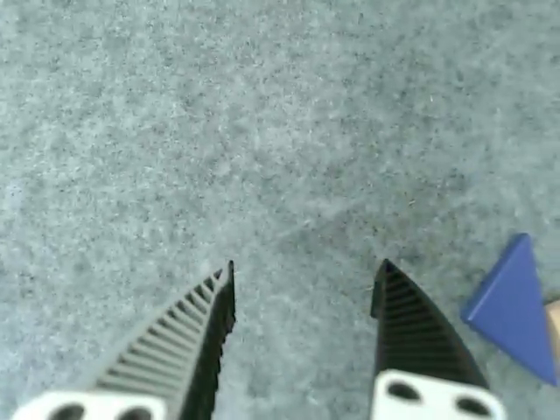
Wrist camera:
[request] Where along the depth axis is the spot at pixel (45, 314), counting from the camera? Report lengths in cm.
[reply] 15.6 centimeters
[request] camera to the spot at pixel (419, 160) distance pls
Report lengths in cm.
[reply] 15.6 centimeters
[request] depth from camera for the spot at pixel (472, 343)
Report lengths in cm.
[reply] 16.1 centimeters
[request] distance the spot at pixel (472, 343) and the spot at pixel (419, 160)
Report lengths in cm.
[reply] 7.7 centimeters
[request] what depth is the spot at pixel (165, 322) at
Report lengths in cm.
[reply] 9.8 centimeters
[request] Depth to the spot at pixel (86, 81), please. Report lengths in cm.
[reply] 15.4 centimeters
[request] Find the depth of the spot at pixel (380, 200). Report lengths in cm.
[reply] 15.7 centimeters
